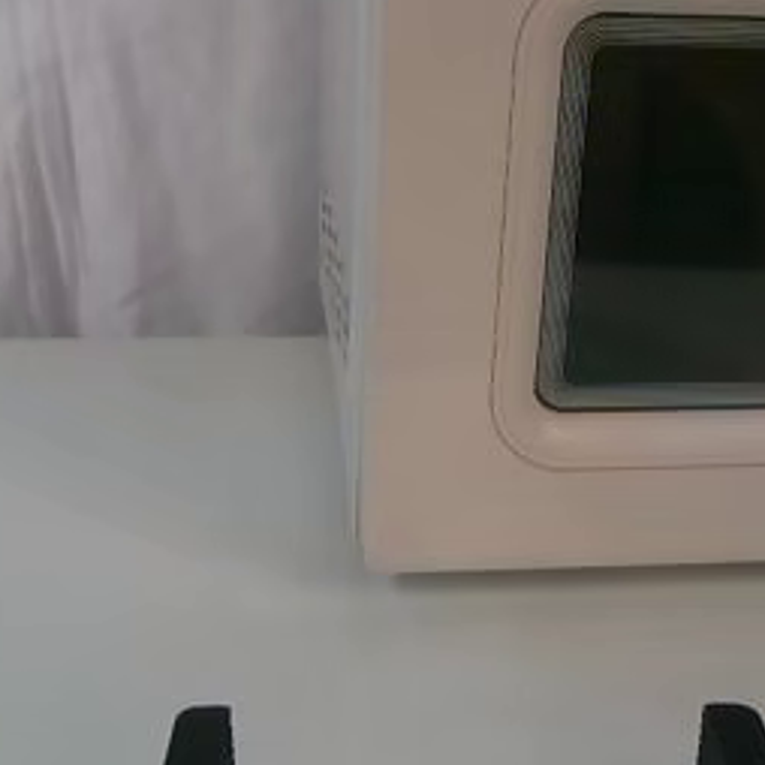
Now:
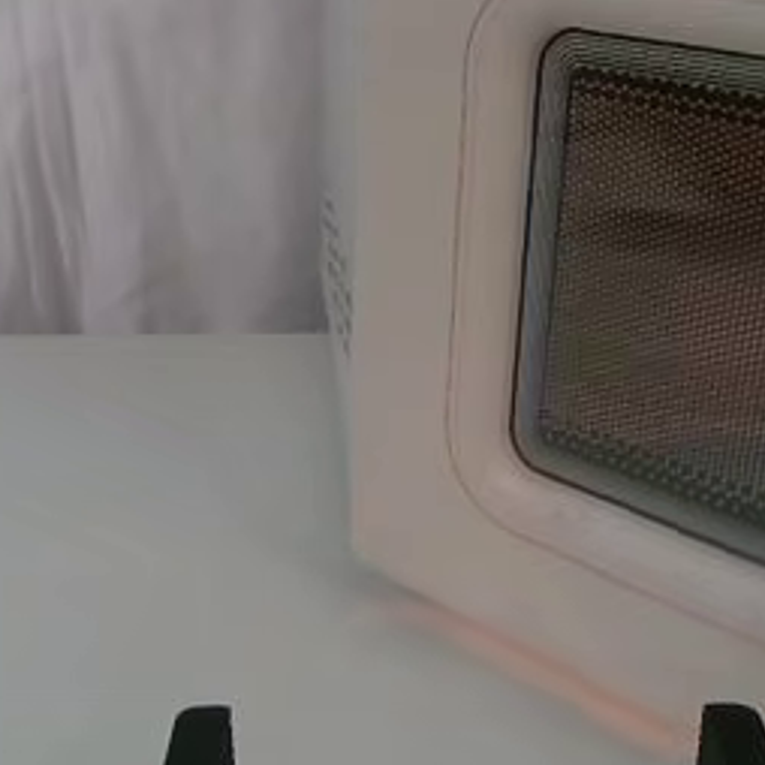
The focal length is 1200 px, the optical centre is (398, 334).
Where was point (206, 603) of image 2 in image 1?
[205, 607]
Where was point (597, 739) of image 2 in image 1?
[596, 743]
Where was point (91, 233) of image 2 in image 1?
[89, 236]
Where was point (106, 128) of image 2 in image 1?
[104, 131]
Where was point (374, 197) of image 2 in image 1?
[373, 202]
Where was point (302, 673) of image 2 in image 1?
[301, 677]
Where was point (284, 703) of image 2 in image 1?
[283, 707]
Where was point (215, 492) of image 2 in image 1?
[213, 496]
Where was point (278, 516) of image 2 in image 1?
[277, 520]
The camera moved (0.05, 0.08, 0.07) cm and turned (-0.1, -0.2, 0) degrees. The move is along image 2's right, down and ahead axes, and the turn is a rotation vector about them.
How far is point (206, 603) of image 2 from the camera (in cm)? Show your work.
Match in image 1: (205, 607)
Lens distortion: small
Corrected for the turn = (205, 607) rotated by (0.1, 0.2, 0) degrees = (209, 605)
Shift in x = 209 - 206 = 3 px, too small to triangulate
Depth ~ 39.8 cm
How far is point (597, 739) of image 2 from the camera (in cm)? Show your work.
Match in image 1: (596, 743)
Lens distortion: small
Corrected for the turn = (596, 743) rotated by (0.1, 0.2, 0) degrees = (600, 741)
Shift in x = 600 - 597 = 3 px, too small to triangulate
Depth ~ 33.9 cm
